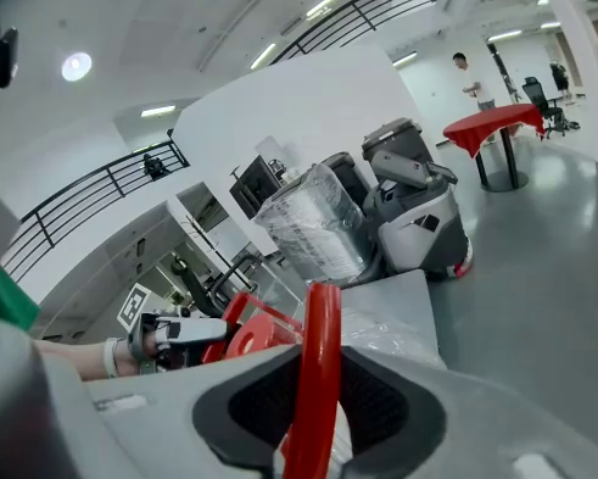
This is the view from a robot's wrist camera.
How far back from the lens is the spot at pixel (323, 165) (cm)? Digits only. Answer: 139
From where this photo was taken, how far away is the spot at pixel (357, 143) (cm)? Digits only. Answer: 220
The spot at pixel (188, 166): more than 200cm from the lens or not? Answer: Yes.
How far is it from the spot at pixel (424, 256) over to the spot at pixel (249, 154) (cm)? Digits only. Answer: 303
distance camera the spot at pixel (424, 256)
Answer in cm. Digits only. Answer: 100
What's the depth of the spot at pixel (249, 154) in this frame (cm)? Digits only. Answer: 302
